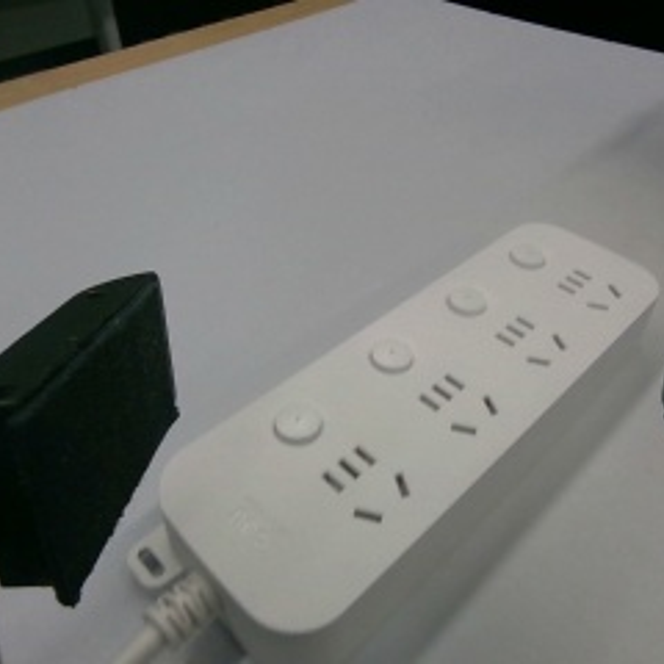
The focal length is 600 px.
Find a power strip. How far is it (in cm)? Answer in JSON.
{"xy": [325, 496], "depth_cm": 16.9}
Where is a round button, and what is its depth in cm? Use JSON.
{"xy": [391, 355], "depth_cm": 20.9}
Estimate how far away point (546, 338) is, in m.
0.22
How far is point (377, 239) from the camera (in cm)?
31.6
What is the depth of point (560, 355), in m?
0.21
